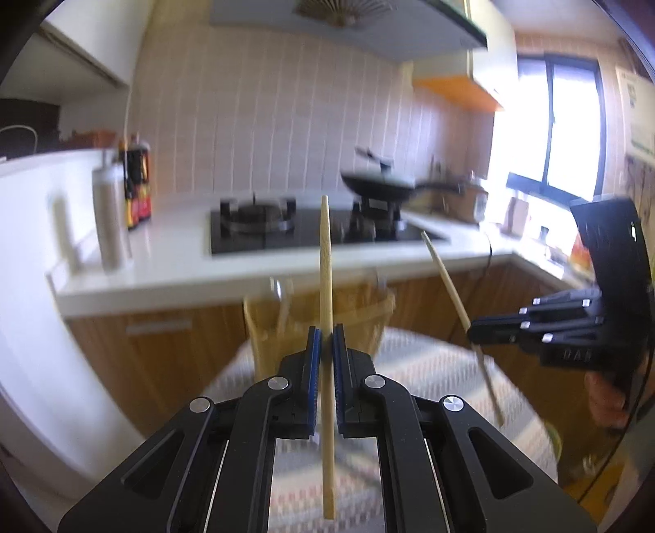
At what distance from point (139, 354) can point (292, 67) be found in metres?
1.05

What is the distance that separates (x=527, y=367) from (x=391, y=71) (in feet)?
4.86

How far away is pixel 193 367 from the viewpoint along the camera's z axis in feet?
1.51

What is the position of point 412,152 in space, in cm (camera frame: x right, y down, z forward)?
(43.4, -61.1, 113.7)

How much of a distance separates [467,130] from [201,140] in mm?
1475

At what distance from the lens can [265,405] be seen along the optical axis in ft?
0.22

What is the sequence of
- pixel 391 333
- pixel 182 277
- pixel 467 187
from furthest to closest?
pixel 467 187 > pixel 391 333 > pixel 182 277

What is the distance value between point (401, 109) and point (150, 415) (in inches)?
60.23

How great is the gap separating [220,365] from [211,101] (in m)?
0.86

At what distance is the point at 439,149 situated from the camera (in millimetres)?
1197

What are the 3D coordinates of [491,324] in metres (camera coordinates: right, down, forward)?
(0.129, 0.041, 0.165)

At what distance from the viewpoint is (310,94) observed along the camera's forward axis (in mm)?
822

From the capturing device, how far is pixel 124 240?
1.207 feet

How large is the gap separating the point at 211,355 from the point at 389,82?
4.162 ft

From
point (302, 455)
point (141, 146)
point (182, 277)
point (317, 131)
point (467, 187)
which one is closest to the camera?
point (302, 455)

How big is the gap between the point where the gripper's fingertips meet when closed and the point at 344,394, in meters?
0.06

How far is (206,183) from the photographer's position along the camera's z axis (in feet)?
2.69

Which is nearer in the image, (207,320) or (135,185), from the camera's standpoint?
(207,320)

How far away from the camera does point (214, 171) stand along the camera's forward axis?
0.81 metres

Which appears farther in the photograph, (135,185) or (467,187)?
(467,187)

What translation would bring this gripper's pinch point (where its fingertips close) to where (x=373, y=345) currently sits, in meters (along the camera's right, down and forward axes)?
(0.066, 0.070, 0.214)

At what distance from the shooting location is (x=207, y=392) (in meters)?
0.31

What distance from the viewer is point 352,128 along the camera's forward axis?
963mm

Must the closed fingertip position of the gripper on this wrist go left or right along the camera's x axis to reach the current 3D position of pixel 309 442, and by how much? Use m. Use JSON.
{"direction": "left", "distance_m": 0.022}

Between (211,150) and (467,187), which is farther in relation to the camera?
(467,187)

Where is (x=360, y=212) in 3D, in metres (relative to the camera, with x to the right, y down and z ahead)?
(0.117, -0.206, 0.852)

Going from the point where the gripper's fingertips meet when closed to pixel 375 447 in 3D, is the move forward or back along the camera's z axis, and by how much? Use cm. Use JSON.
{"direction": "forward", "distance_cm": 13.6}
